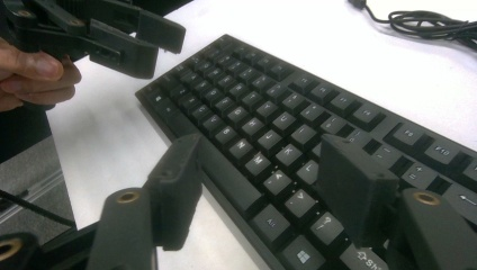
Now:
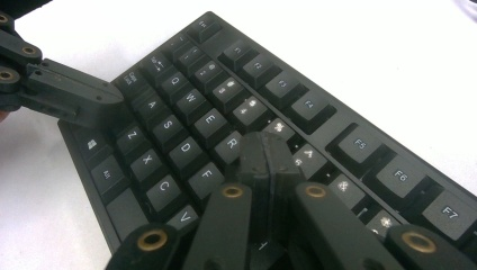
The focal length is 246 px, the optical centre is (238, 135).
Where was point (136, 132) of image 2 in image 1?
[184, 90]
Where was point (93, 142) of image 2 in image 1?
[159, 97]
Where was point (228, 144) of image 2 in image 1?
[236, 88]
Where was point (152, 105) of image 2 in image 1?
[193, 77]
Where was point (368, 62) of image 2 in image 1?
[319, 55]
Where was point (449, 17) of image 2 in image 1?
[366, 31]
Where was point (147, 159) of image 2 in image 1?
[192, 100]
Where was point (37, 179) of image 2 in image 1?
[120, 126]
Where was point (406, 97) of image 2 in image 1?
[339, 69]
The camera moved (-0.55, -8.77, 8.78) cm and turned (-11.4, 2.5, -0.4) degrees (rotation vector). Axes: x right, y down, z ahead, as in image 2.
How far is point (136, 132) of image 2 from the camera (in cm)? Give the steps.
Match in image 1: (184, 90)
Lens distortion: small
Without the rotation = (184, 90) rotated by (11.4, -2.5, 0.4) degrees = (170, 35)
Disparity in y = 35 - 132 = -97 px
Pixels from centre = 35 - 135 = -100 px
Depth = (focal length * move down - pixels from centre * move ahead) / disparity = (246 * (-8.77) - (-100) * 8.78) / (-97) = (-2157.42 - (-878)) / (-97) = -1279.42 / (-97) = 13.2 cm
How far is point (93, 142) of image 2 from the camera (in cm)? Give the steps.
Match in image 1: (159, 97)
Lens distortion: small
Without the rotation = (159, 97) rotated by (11.4, -2.5, 0.4) degrees = (143, 43)
Disparity in y = 43 - 142 = -99 px
Pixels from centre = 43 - 135 = -92 px
Depth = (focal length * move down - pixels from centre * move ahead) / disparity = (246 * (-8.77) - (-92) * 8.78) / (-99) = (-2157.42 - (-807.76)) / (-99) = -1349.66 / (-99) = 13.6 cm
